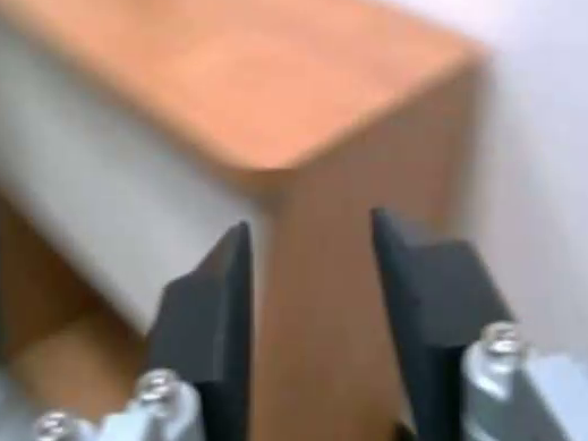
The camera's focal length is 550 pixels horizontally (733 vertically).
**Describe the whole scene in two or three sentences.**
A blurry piece of brown wooden furniture with an orange-brown top and a pale front panel stands beside a pale wall. Two dark gripper fingers with shiny metal screws reach in from the bottom of the view.

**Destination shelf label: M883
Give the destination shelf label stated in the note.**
The destination shelf label is M883.

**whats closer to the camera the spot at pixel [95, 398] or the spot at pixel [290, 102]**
the spot at pixel [290, 102]

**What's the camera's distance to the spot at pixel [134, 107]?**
0.329 m

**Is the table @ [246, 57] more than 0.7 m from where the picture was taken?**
nope

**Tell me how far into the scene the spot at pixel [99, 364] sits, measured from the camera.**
0.687 m

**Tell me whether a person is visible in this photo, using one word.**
No

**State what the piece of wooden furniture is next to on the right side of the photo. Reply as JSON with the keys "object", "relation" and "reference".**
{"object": "wooden furniture", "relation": "next to", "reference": "pale wall"}

